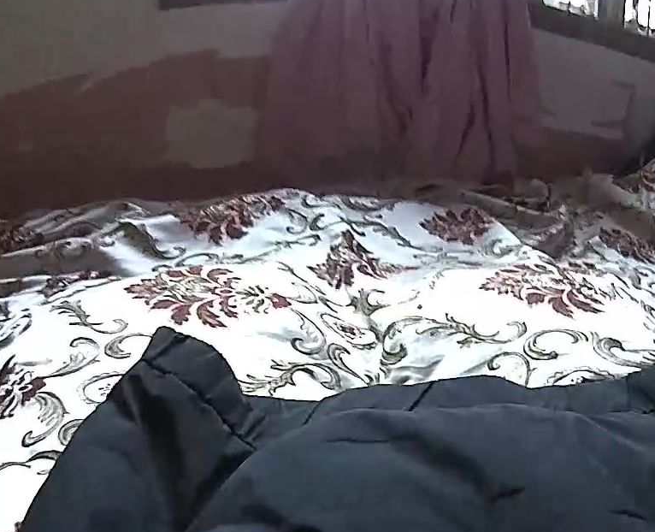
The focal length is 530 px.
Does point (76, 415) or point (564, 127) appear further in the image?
point (564, 127)

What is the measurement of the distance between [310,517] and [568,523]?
11.4 centimetres

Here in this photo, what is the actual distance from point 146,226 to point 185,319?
0.420 meters

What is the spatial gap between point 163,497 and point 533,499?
6.58 inches

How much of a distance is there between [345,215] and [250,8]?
0.595 meters

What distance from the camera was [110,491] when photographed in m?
0.198

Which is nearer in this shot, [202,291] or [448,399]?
[448,399]

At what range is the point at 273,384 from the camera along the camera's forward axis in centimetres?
47.2

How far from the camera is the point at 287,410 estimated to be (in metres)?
0.321

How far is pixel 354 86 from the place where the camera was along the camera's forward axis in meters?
1.161

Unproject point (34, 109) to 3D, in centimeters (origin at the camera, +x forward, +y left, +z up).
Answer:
(109.9, 69.2, 42.2)

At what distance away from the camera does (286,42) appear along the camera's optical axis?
1.145 meters

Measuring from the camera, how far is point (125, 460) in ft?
0.720

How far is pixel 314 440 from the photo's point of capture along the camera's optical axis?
0.252 meters

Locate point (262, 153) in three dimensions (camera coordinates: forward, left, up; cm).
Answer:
(122.6, 15.1, 27.0)

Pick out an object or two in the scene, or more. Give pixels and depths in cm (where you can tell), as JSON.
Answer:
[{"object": "black padded garment", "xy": [446, 522], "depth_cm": 19.8}, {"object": "flowered bedspread", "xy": [326, 283]}]

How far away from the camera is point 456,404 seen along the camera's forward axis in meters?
0.294

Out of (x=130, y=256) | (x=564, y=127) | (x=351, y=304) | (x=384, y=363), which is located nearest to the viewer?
(x=384, y=363)
